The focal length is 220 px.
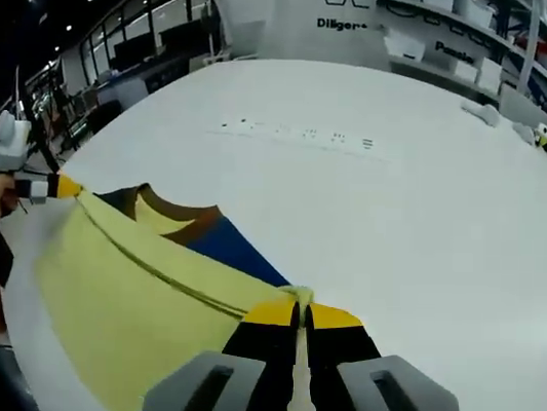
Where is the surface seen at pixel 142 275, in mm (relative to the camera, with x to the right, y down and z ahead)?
(-117, 61, 158)

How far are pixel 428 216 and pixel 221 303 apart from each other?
0.690 ft

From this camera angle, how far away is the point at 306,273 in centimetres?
16.2

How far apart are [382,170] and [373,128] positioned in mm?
109

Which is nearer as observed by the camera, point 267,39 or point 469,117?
point 469,117

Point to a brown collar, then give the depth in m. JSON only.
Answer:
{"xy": [168, 215], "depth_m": 0.210}

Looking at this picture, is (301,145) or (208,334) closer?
(208,334)

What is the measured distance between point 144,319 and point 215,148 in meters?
0.234

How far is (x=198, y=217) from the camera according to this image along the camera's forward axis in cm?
20.5

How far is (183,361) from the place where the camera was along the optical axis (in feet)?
0.368

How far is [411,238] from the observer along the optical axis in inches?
6.67

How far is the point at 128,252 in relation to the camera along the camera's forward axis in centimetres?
17.3

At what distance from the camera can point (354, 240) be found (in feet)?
0.579

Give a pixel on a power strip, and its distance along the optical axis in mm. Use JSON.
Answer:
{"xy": [297, 134], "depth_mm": 301}

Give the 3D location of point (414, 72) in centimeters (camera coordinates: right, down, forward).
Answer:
(135.7, -134.4, 151.8)

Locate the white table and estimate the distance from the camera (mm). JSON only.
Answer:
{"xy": [420, 223], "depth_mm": 180}

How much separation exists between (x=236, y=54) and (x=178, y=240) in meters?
2.229

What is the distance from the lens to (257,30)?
4.931 ft

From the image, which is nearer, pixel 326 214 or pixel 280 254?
pixel 280 254

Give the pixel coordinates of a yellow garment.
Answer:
(112, 305)

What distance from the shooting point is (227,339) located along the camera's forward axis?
0.403ft
